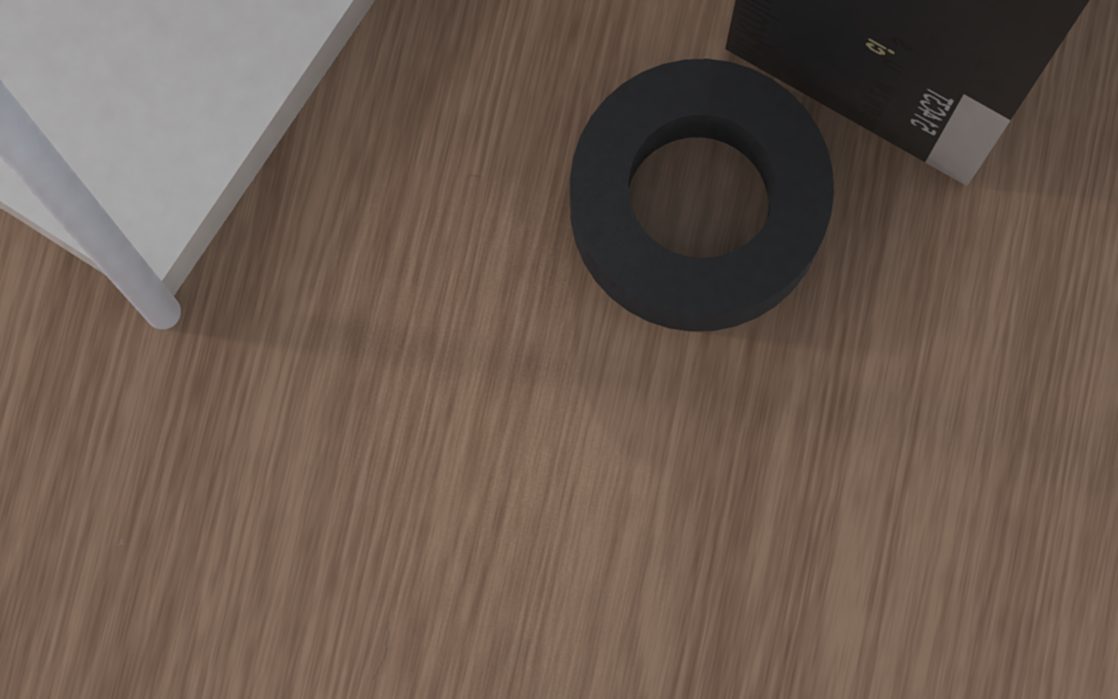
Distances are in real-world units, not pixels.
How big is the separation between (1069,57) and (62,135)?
22.7cm

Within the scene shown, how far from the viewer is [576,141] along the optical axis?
21.98 inches

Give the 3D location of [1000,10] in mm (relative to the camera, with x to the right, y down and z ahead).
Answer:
(81, -62, 451)

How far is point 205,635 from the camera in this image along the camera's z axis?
53.9 centimetres

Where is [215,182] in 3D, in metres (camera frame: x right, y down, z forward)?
(-0.075, -0.037, 0.540)

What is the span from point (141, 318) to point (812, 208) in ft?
0.496

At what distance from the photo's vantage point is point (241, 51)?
21.46 inches

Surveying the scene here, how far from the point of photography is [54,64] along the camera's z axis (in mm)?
545

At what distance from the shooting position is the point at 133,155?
541 mm

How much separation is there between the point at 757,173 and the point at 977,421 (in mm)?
74

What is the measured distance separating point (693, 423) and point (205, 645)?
0.385 feet

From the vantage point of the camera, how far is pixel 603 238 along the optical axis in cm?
53.5

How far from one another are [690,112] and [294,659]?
14.7cm

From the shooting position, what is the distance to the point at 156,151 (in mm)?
541

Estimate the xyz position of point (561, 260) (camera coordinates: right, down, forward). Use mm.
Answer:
(0, -20, 553)

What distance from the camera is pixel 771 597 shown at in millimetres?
540

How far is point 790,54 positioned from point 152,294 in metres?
0.147

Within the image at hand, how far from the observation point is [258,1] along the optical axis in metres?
0.547
